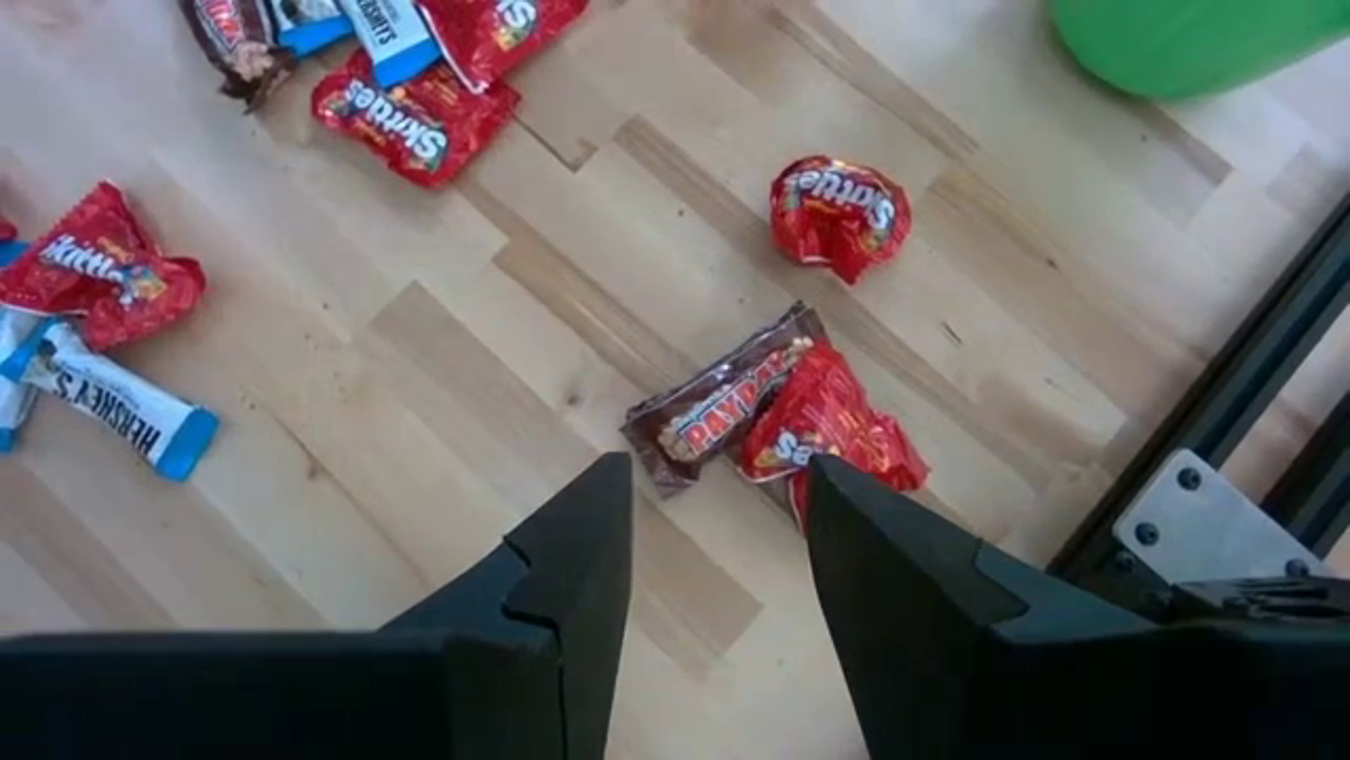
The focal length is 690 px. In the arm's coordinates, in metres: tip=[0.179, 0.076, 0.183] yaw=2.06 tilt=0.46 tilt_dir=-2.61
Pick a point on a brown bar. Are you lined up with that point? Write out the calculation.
Brown bar: pixel (726, 402)
Going straight down, the gripper lands at: (705, 460)
Offset right in the picture ≈ 0.009 m
Offset up in the picture ≈ 0.025 m
Picture right, in the arm's axes = (cos(yaw), sin(yaw)) = (cos(2.06), sin(2.06)) = (-0.470, 0.883)
Picture up, in the arm's axes = (-sin(yaw), cos(yaw)) = (-0.883, -0.470)
Move = offset right × picture right + offset up × picture up = 0.009 × (-0.470, 0.883) + 0.025 × (-0.883, -0.470) = (-0.026, -0.004) m
Goal = tip + move = (0.179, 0.076) + (-0.026, -0.004) = (0.153, 0.072) m
Length of the move = √((-0.026)² + (-0.004)²) = 0.026 m
Lined up (within 0.02 m)? 0.026 ≥ 0.02, so no
